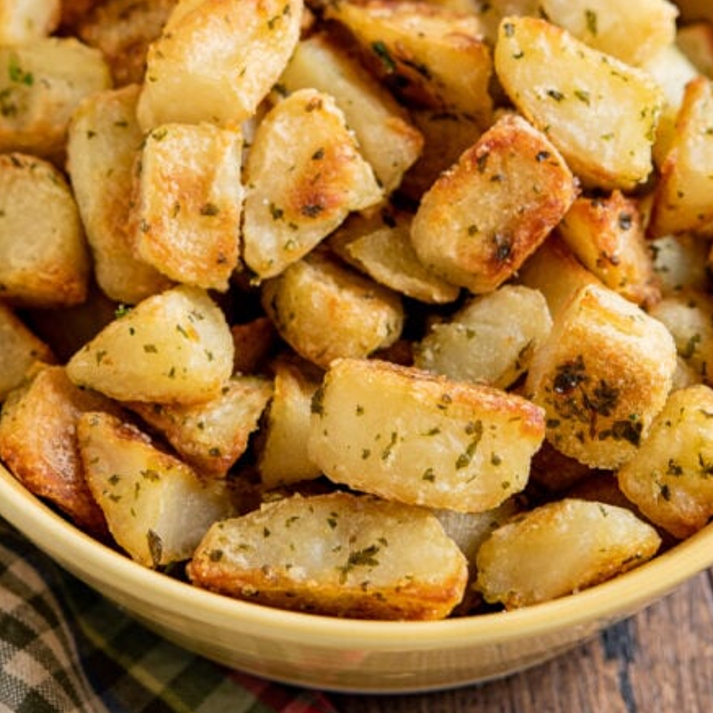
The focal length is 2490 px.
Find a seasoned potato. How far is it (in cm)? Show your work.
Location: (335, 558)
Opposite edges: (198, 549), (465, 568)
Size in pixels = √((465 − 198)² + (568 − 549)²) = 268 px
Real size ≈ 4.2 cm
Distance from the camera = focal length × real size ÷ size in pixels = 2490 × 4.2 ÷ 268 = 39.0 cm
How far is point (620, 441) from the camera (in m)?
0.40
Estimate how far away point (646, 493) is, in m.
0.40
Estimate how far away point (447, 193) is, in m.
0.41
